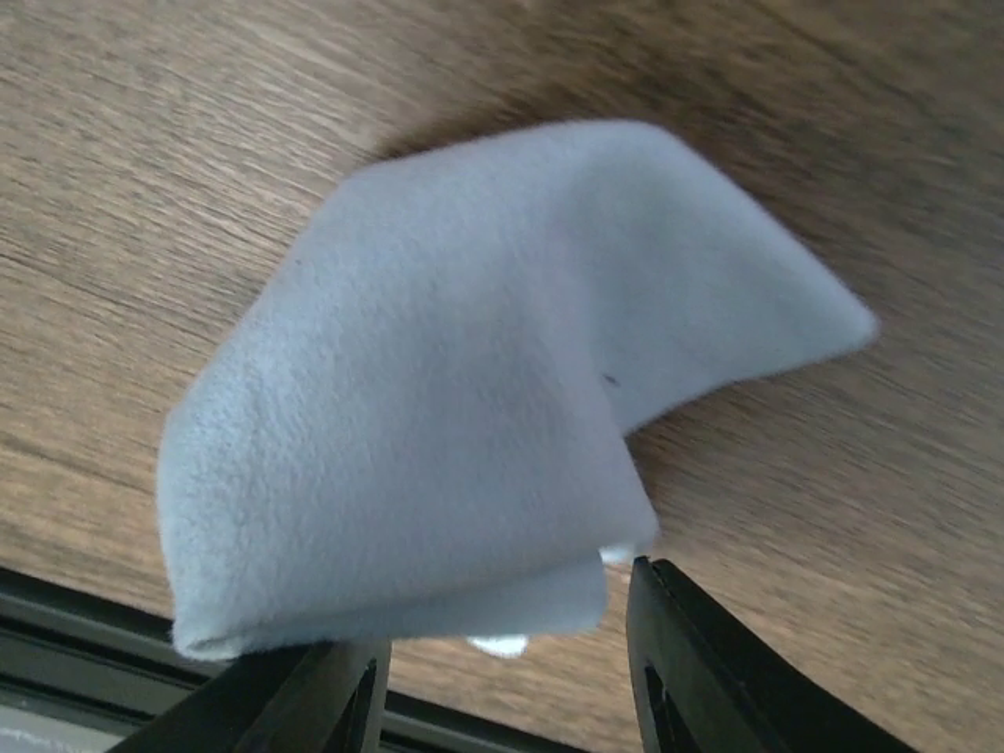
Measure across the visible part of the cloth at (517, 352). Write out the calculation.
Physical size ≈ 7.4 cm
Endpoints: (222, 658), (703, 160)
Size in pixels = √((703 - 222)² + (658 - 160)²) = 692 px
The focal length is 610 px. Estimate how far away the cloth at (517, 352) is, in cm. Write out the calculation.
Depth = focal length × physical size / size in pixels = 610 × 7.4 / 692 = 6.5 cm
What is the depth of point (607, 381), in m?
0.08
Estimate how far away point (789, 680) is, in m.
0.06
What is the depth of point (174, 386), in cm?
9.2
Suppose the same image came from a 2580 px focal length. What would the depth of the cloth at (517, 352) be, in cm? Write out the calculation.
Depth = focal length × physical size / size in pixels = 2580 × 7.4 / 692 = 27.6 cm
